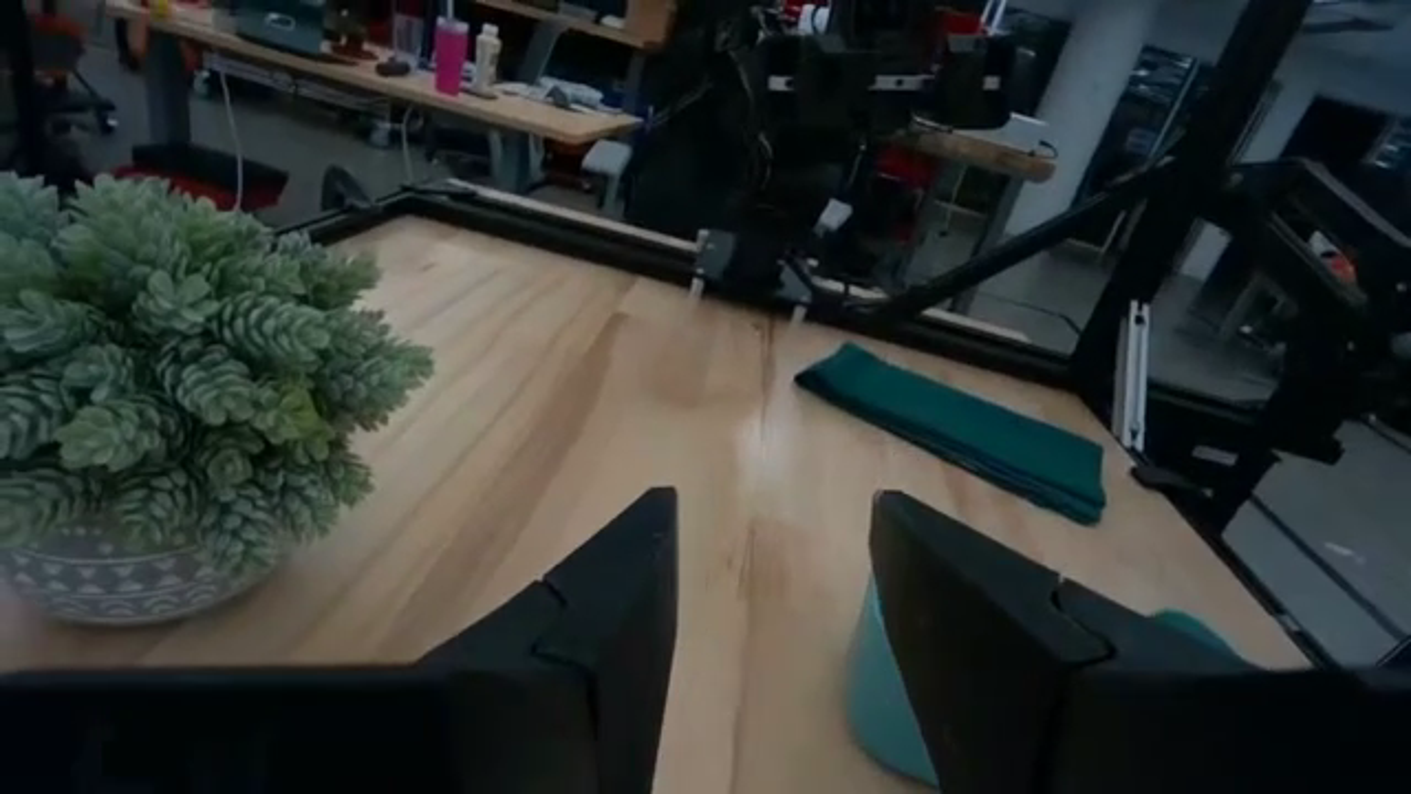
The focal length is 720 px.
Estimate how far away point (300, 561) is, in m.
0.287
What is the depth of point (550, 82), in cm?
266.4
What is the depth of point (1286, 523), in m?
2.792
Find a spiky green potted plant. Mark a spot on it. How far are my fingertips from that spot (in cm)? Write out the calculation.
Where the fingertips would meet: pixel (776, 530), depth ≈ 11.0 cm
Spiky green potted plant: pixel (199, 362), depth ≈ 20.3 cm
Ahead = object depth - fingertip depth = 20.3 - 11.0 = 9.3 cm
Right of the fingertips ≈ -15.7 cm
Down from the fingertips ≈ -3.1 cm
Straight-line distance = sqrt(ahead^2 + right^2 + down^2) = sqrt(9.3^2 + (-15.7)^2 + (-3.1)^2) = 18.5 cm
